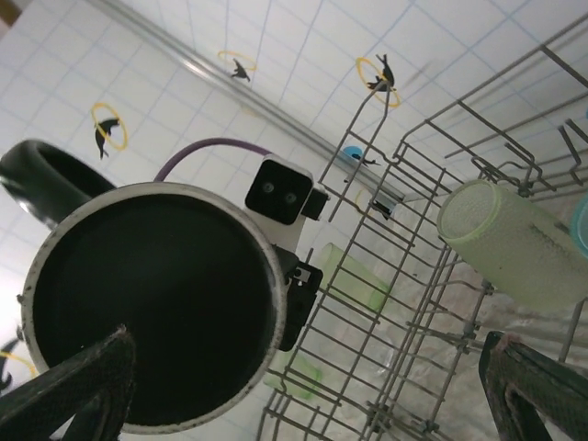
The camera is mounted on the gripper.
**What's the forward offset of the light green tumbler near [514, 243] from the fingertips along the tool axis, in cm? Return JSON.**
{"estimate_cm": 16.2}

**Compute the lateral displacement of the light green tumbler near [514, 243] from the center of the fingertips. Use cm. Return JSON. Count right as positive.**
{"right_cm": 15.7}

